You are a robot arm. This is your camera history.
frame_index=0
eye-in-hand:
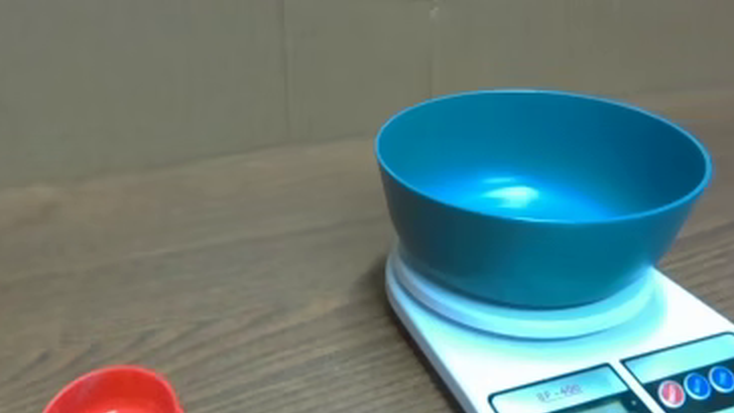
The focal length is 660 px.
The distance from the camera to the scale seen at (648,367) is 13.0 in.
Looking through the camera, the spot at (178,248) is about 18.2 in away.
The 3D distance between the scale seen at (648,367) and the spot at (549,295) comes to 2.4 in.
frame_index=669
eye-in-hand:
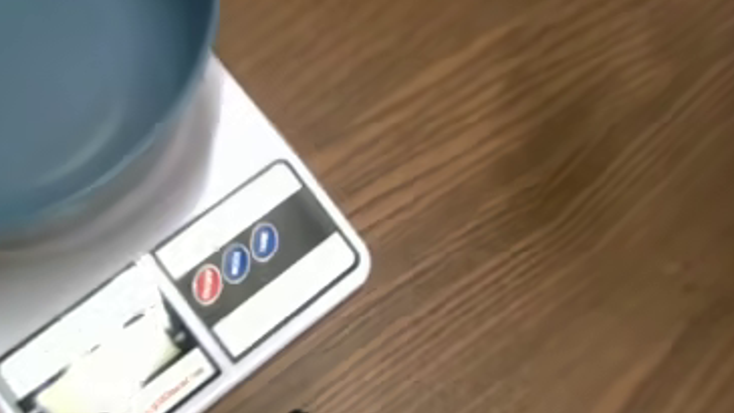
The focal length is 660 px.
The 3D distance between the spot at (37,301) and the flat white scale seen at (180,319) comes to 2.1 in.
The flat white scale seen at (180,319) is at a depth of 9.7 in.
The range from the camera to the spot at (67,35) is 9.8 in.
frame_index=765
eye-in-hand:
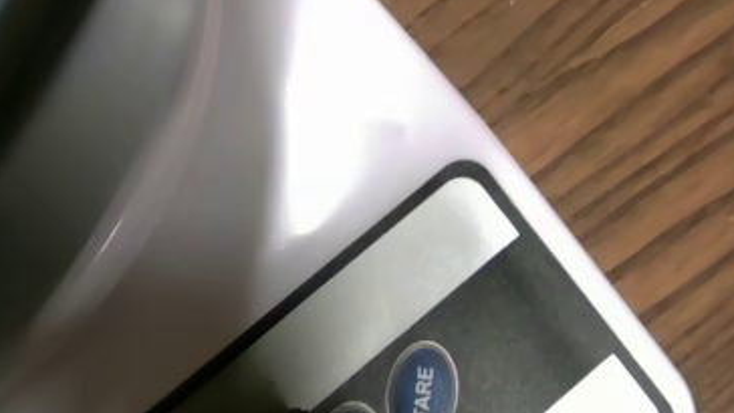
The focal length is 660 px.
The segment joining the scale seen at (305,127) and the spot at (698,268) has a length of 3.1 in.
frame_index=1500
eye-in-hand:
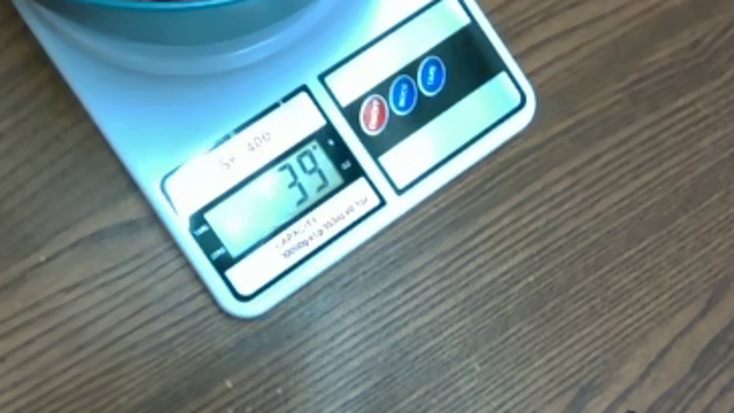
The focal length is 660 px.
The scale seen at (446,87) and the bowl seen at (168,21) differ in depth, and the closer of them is the bowl.
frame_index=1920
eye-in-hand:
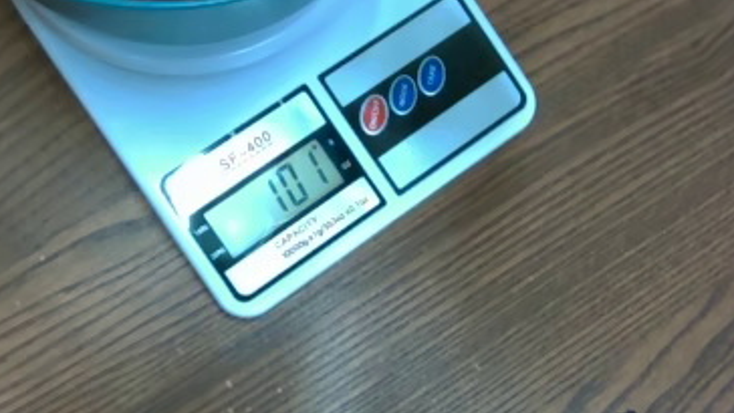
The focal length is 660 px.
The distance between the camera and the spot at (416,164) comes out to 10.2 in.
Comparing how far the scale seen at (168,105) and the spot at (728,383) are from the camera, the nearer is the scale seen at (168,105).
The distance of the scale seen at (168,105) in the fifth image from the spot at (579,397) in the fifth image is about 7.8 in.
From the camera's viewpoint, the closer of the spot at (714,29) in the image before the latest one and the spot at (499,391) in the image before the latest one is the spot at (499,391) in the image before the latest one.
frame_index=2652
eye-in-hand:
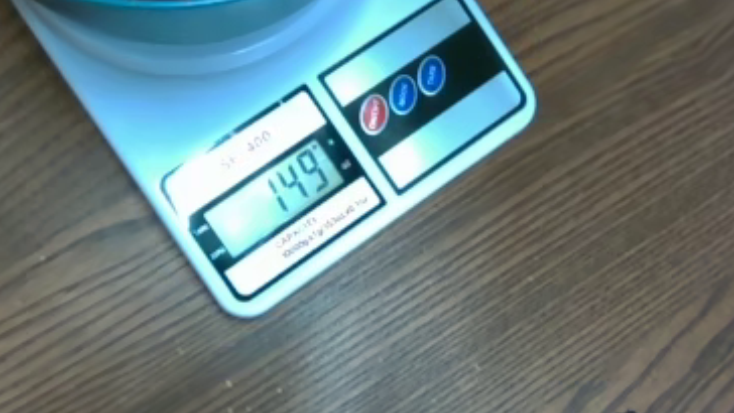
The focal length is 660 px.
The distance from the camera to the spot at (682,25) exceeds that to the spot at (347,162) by 2.4 in.
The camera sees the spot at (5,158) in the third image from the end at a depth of 9.7 in.
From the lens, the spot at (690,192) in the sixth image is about 11.8 in away.
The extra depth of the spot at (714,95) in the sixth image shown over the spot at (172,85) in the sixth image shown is 2.7 in.
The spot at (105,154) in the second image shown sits 9.4 in from the camera.
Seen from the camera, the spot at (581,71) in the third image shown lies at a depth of 5.1 in.
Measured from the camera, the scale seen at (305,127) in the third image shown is 3.9 in away.
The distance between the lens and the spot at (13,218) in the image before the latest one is 9.5 in.
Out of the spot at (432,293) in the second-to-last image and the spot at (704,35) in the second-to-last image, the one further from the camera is the spot at (704,35) in the second-to-last image.
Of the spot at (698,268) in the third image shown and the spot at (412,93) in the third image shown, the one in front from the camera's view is the spot at (412,93) in the third image shown.
